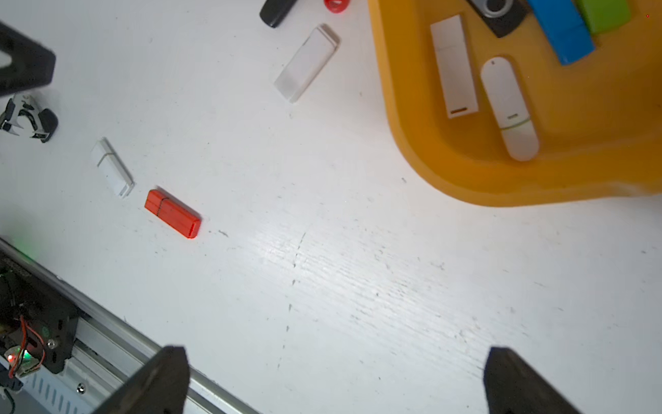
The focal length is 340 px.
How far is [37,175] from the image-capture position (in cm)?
33.7

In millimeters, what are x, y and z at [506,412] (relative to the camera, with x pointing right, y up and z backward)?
(44, -47, -92)

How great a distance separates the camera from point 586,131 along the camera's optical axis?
7.45 inches

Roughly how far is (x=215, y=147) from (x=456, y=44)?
7.35 inches

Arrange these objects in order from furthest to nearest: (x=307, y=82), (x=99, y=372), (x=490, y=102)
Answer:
1. (x=99, y=372)
2. (x=307, y=82)
3. (x=490, y=102)

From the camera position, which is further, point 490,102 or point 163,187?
point 163,187

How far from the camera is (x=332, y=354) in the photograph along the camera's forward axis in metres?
0.26

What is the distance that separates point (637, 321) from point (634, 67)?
0.13 meters

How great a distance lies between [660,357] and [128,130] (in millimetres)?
394

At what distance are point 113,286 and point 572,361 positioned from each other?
0.36 m

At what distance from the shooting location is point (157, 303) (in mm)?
306

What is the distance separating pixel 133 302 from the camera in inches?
12.40

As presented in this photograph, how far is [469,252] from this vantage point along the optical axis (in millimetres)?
220

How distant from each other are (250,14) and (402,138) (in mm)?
163

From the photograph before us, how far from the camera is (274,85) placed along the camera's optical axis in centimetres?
24.5

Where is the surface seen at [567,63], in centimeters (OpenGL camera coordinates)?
(12.8, 7.3, -18.2)

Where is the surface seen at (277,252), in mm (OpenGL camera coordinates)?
(-41, -30, -262)

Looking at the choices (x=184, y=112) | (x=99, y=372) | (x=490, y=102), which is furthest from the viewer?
(x=99, y=372)

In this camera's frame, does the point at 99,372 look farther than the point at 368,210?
Yes

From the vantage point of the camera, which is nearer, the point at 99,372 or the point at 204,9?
the point at 204,9

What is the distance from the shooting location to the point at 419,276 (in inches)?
9.12

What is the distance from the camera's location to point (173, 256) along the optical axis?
0.966 feet

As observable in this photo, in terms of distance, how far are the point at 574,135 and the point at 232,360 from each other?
0.921 ft
